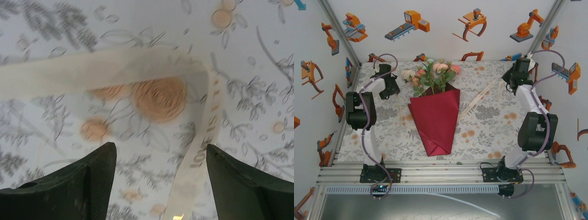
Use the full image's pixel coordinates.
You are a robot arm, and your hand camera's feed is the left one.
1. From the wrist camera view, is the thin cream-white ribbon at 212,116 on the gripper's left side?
No.
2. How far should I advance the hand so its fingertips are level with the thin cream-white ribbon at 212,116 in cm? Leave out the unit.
2.2
